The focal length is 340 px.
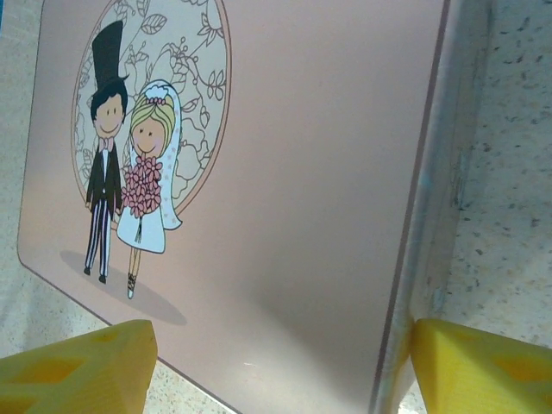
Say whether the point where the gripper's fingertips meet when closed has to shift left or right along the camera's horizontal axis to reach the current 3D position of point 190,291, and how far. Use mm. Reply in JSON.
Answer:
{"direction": "left", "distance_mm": 33}

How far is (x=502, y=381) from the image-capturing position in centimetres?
6.0

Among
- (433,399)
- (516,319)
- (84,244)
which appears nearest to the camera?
(433,399)

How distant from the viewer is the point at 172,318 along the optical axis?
128mm

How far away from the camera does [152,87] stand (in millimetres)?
141

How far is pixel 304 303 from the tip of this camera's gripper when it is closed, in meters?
0.01

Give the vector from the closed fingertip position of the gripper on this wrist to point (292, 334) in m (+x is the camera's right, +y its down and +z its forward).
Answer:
(0.003, 0.001, 0.005)

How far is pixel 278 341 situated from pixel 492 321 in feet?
0.33

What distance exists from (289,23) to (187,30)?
4.9cm

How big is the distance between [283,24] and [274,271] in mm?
75

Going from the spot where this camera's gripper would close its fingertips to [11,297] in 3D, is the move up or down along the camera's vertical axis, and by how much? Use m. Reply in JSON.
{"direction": "down", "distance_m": 0.081}

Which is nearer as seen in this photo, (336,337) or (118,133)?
(336,337)

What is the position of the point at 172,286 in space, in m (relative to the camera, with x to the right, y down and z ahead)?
(-0.040, 0.029, 0.129)

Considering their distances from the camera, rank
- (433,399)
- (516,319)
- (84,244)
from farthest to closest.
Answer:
(84,244), (516,319), (433,399)

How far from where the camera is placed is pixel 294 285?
9.8cm

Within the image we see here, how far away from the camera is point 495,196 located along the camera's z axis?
143mm

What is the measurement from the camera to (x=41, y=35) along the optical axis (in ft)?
0.68

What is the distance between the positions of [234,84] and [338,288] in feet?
0.24

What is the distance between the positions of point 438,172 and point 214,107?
0.250 ft

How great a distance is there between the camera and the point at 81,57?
178 millimetres

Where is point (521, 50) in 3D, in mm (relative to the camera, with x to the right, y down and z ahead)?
(102, -67, 140)

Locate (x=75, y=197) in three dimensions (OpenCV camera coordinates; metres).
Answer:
(-0.106, -0.007, 0.176)

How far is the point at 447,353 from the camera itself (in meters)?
0.07

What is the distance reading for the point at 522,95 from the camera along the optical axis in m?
0.14

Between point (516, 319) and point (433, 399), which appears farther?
point (516, 319)

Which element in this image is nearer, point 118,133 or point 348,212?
point 348,212

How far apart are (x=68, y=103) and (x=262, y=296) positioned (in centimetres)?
16.1
